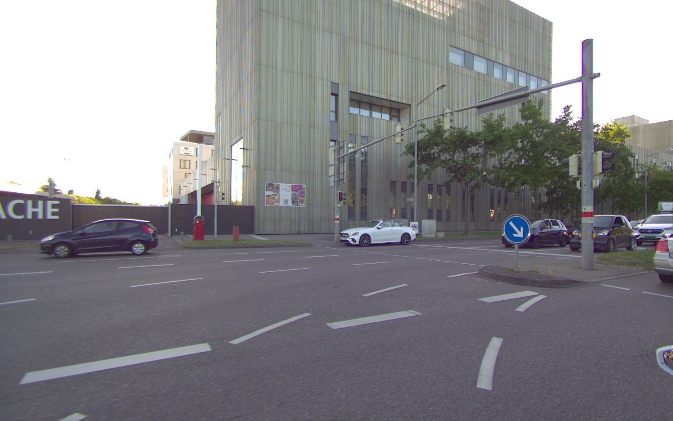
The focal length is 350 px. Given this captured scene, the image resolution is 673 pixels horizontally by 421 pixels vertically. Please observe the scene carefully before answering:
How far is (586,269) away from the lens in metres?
9.16

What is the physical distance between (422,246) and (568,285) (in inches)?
398

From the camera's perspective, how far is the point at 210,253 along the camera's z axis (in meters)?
13.5

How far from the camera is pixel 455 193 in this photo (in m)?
37.7

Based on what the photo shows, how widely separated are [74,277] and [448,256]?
10894 mm

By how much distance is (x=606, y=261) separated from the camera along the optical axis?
10.5m

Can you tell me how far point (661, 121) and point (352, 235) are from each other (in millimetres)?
91066

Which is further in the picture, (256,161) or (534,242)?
(256,161)

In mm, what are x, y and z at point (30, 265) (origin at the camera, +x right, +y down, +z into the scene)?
(-9116, 1489, 10192)

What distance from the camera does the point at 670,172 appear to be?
4764 centimetres

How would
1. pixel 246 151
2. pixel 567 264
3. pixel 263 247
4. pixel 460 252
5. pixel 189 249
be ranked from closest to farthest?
1. pixel 567 264
2. pixel 460 252
3. pixel 189 249
4. pixel 263 247
5. pixel 246 151

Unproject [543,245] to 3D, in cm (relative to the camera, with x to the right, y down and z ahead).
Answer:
(1009, 155, 1706)

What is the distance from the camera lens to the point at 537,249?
1466 centimetres

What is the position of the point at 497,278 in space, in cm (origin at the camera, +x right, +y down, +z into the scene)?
(356, 140, 774)

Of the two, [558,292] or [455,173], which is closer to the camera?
[558,292]

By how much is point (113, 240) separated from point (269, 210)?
549 inches

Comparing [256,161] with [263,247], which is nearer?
[263,247]

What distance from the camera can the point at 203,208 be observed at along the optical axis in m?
25.1

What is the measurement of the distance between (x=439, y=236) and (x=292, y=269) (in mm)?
17976

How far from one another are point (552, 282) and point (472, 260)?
12.5ft

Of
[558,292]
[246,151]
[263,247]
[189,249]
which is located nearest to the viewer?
[558,292]

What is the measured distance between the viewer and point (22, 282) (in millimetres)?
7338

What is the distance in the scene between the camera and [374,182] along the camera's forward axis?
32.2 metres
